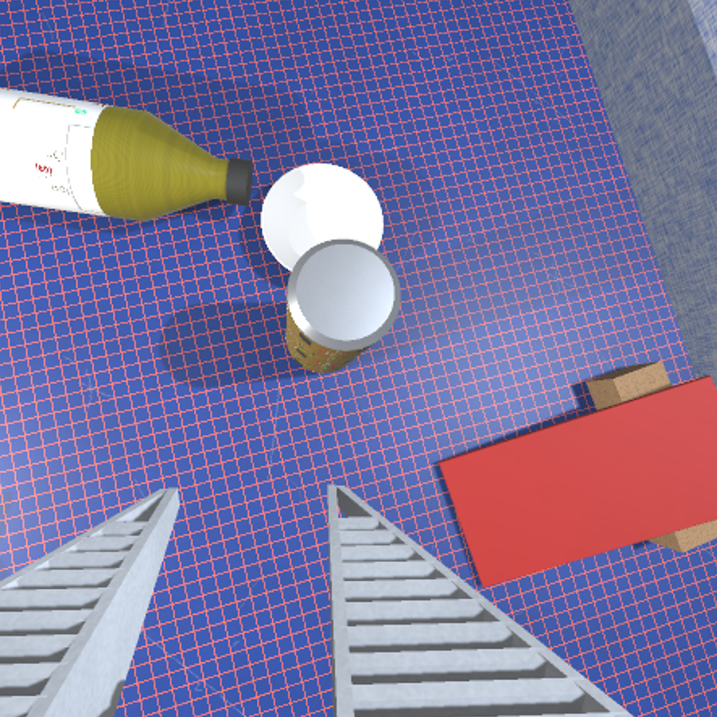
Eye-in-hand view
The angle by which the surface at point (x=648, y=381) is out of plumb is 90 deg.
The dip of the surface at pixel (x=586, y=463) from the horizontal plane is 13 deg.
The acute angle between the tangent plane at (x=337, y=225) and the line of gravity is 90 deg.
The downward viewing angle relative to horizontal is 79 deg.
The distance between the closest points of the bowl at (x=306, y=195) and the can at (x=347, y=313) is 0.3 in.
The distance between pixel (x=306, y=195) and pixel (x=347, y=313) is 6.6 in.
